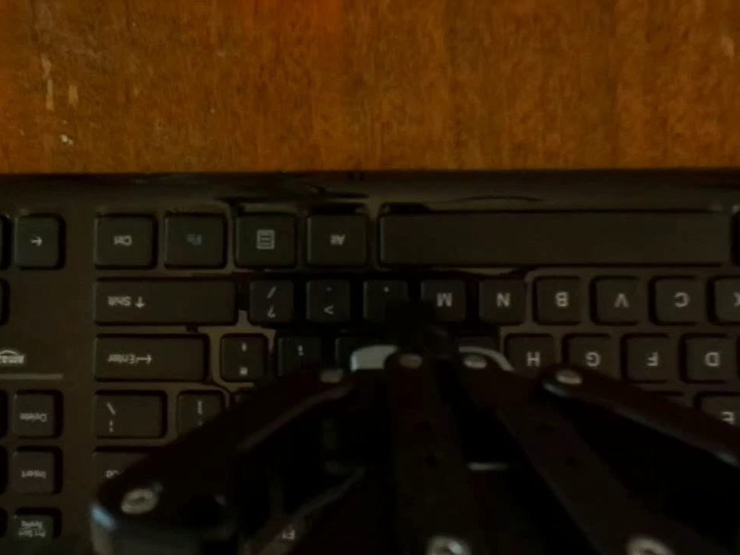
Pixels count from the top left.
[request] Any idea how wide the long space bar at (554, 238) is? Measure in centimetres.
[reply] 1.7
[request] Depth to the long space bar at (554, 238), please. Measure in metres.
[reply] 0.184
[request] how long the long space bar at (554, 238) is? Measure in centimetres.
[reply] 10.8
